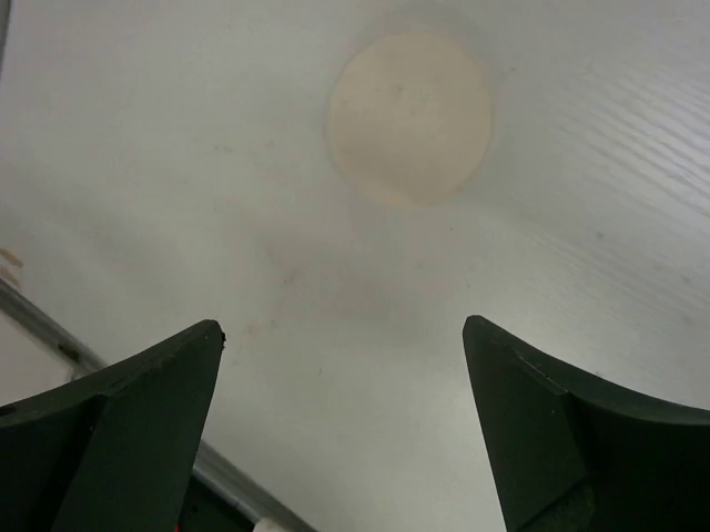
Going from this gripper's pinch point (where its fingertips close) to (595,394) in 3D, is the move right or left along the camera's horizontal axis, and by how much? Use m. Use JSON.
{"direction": "right", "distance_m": 0.049}

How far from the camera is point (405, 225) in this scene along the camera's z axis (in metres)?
0.245

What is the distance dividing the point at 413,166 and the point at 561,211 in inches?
3.05

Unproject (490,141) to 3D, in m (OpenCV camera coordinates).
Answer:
(0.065, -0.063, 0.214)

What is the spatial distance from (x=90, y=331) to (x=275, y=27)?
27.5 centimetres

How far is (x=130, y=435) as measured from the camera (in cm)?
9.0

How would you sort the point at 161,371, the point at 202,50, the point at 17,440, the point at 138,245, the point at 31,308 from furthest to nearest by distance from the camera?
the point at 31,308 → the point at 138,245 → the point at 202,50 → the point at 161,371 → the point at 17,440

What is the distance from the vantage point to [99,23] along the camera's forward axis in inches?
11.23

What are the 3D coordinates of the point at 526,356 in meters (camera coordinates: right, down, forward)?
(0.040, 0.020, 0.102)

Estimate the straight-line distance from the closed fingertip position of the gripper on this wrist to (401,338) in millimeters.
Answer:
119

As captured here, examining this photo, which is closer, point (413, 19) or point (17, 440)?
point (17, 440)

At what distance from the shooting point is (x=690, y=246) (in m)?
0.202

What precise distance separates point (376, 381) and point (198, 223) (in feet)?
0.515

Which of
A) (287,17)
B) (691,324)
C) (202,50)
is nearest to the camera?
(691,324)

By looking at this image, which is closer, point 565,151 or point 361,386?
point 565,151

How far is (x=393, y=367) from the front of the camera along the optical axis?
267 millimetres

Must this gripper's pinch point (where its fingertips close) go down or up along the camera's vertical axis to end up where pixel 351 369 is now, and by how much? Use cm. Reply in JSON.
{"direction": "down", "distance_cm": 4.4}

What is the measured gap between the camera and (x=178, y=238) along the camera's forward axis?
0.989 feet

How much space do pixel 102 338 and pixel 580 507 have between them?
1.208 ft

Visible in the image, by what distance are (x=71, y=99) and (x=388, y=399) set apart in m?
0.302

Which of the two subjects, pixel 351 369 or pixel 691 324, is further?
pixel 351 369

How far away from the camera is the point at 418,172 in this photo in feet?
0.753

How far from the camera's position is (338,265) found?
0.869 ft

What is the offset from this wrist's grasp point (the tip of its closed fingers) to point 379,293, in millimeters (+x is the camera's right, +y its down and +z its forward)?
(19, -5, 110)

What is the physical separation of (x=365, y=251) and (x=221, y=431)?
18.4 cm

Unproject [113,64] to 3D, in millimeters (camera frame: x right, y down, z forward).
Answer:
(-162, -136, 288)

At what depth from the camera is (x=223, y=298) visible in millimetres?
299
